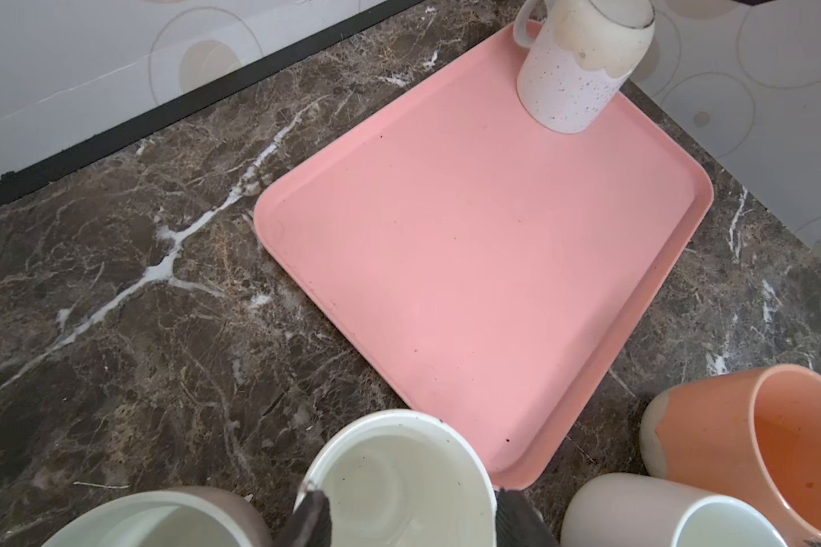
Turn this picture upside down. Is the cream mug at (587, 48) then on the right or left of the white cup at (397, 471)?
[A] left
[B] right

A

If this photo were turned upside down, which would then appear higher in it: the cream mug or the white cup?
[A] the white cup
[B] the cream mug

A

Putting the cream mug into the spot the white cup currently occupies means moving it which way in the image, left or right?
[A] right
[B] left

B

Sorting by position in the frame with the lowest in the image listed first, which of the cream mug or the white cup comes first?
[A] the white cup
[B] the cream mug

A

